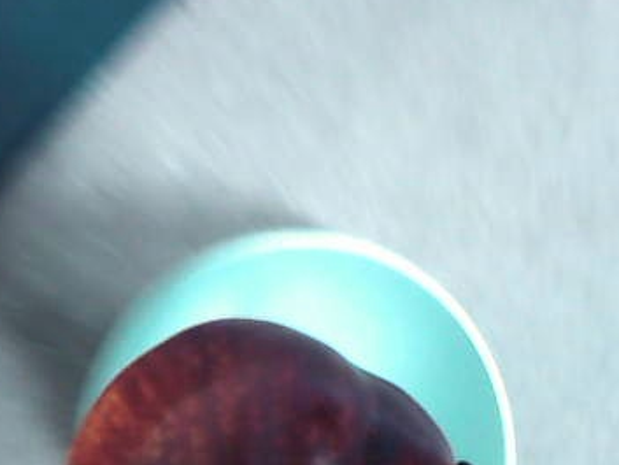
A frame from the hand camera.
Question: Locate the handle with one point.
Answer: I can't see the handle here.

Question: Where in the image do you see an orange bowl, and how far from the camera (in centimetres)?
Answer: I can't find the orange bowl in this picture.

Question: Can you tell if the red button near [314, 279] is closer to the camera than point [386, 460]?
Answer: I can't tell, because I don't see any red button.

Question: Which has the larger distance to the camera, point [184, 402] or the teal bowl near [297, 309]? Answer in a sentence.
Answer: The teal bowl near [297, 309] is the farther one.

